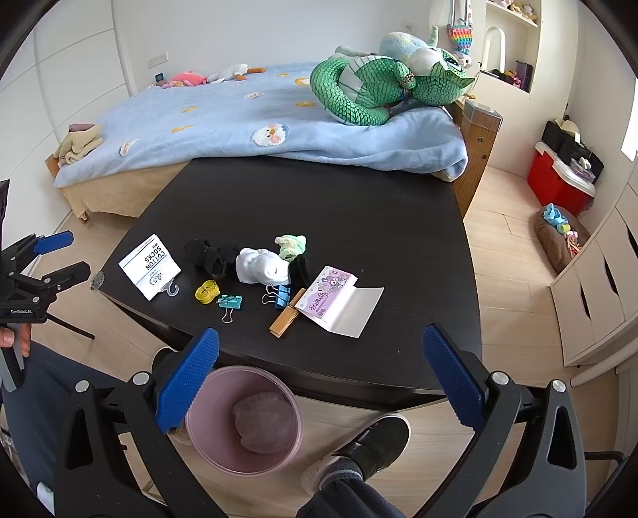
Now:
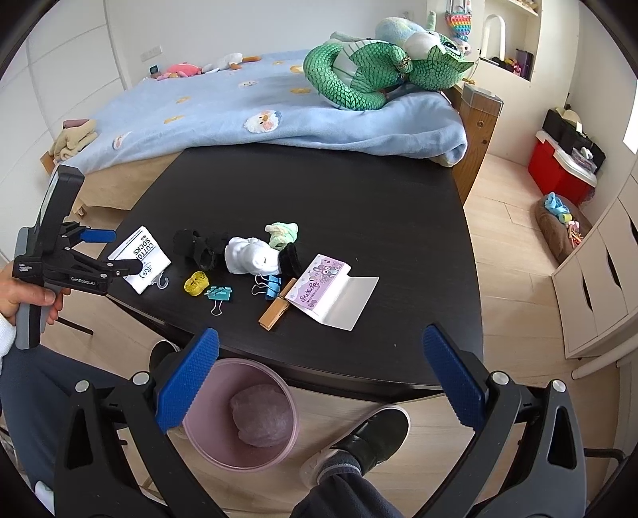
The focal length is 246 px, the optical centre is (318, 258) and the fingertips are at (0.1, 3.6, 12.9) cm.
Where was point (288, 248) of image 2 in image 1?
[298, 260]
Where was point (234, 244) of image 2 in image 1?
[245, 254]
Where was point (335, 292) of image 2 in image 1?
[342, 301]
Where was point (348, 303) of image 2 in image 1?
[355, 312]
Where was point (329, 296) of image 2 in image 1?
[337, 306]
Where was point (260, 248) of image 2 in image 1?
[271, 259]
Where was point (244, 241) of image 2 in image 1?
[255, 252]
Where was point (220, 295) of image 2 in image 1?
[231, 303]
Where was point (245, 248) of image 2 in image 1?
[256, 259]
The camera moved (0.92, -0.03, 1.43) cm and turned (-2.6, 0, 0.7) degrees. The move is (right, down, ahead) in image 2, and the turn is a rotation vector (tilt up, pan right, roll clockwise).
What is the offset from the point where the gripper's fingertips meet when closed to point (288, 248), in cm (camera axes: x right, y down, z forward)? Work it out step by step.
Match in image 1: (298, 260)
Lens distortion: small
With the camera's turn undone = (298, 260) rotated by (2.6, 0, -0.7) degrees = (298, 249)
Shift in x = 298 - 288 = 10 px
Pixels from centre = 298 - 318 = -20 px
Depth = (focal length · move right - pixels from centre · move ahead) / shift = (246 · 0.92 - (-20) · 1.43) / 10 = (226.32 - (-28.6)) / 10 = 254.92 / 10 = 25.5 cm
Right of the camera = (x - centre x) · depth / focal length = (288 - 318) · 25.5 / 246 = -3.1 cm
Down from the camera = (y - centre y) · depth / focal length = (248 - 258) · 25.5 / 246 = -1.0 cm
From the fingertips = (right, down, depth) - fingertips = (-3.1, -1.0, 25.5) - (0.1, 3.6, 12.9) = (-3.2, -4.6, 12.6) cm
If I closed now, would that point be between the fingertips? no
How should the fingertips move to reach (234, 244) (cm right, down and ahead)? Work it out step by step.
Match in image 1: (245, 254)
Lens distortion: too large to triangulate
Depth by eye ≈ 26.7 cm
Right of the camera ≈ -9.5 cm
Down from the camera ≈ -1.6 cm
From the fingertips = (right, down, depth) - fingertips = (-9.5, -1.6, 26.7) - (0.1, 3.6, 12.9) = (-9.6, -5.2, 13.8) cm
If I closed now, would that point be between the fingertips? no
